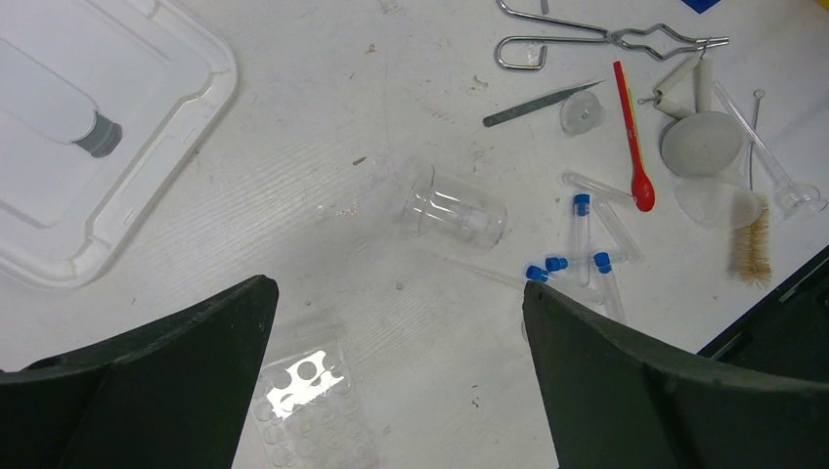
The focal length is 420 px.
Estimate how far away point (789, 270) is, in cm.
46.0
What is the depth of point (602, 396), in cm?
8.6
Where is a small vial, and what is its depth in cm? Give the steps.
Location: (583, 199)
Endpoints: (581, 193), (581, 285)
Span in pixels = 285 - 193 = 92 px
Actual span ≈ 8.7 cm
Depth = focal length * actual span / span in pixels = 420 * 8.7 / 92 = 39.7 cm
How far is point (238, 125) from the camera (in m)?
0.326
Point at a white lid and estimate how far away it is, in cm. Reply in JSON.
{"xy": [110, 61], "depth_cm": 30.1}
